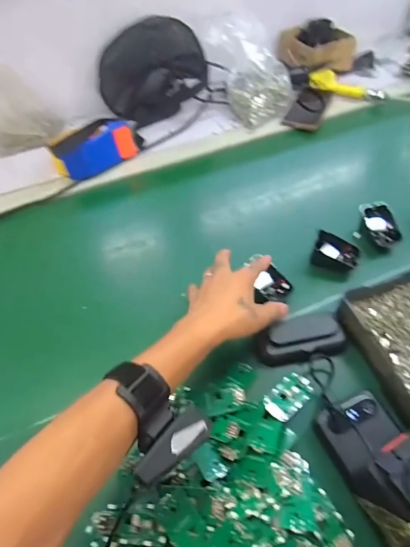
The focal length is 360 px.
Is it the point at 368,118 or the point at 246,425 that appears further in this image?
the point at 368,118

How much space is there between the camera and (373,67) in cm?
91.0

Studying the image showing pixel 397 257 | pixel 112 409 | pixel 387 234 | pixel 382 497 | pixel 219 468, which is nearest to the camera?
pixel 112 409

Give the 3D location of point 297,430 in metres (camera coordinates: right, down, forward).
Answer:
(0.099, 0.168, 0.381)

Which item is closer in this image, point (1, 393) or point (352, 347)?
point (352, 347)

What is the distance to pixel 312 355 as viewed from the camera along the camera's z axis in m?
0.415

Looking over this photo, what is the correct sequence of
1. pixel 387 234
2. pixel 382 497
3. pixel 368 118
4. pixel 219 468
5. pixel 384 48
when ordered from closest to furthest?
pixel 382 497 → pixel 219 468 → pixel 387 234 → pixel 368 118 → pixel 384 48

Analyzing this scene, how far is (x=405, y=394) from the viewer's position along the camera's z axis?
36.6 cm

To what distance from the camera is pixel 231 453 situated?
13.85 inches

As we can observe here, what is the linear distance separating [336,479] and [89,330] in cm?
46.3

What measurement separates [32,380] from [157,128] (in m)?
0.552

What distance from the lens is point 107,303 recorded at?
680mm

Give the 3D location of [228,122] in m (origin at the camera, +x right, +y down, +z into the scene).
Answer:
(0.052, -0.339, 0.798)

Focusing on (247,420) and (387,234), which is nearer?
(247,420)

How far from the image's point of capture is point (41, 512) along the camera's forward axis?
8.40 inches

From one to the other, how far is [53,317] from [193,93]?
1.775ft

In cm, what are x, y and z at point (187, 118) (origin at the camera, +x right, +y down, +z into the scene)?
(-4.0, -34.9, 80.0)

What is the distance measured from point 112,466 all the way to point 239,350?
218 millimetres

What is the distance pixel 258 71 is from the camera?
0.775m

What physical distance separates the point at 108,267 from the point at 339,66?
2.403ft

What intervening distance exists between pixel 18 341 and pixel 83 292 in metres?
0.134

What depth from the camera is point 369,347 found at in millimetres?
404

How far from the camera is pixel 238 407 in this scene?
378 mm
